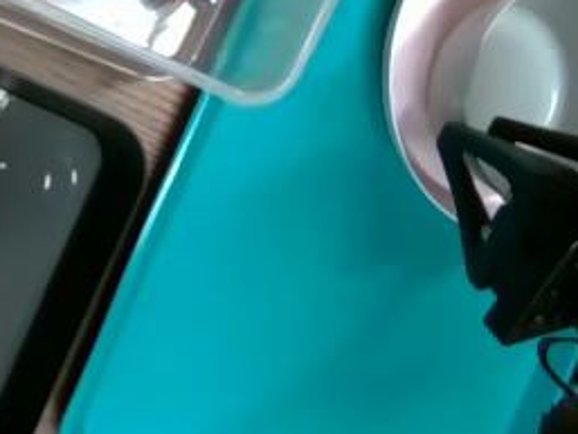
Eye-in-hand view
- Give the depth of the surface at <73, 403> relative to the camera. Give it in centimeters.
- 33.6 centimeters
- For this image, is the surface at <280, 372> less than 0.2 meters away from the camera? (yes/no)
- no
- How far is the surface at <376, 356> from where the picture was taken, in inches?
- 17.1 inches
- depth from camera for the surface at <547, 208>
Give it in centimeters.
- 29.6 centimeters
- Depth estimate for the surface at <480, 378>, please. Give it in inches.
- 18.7 inches
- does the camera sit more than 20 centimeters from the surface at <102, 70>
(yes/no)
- yes
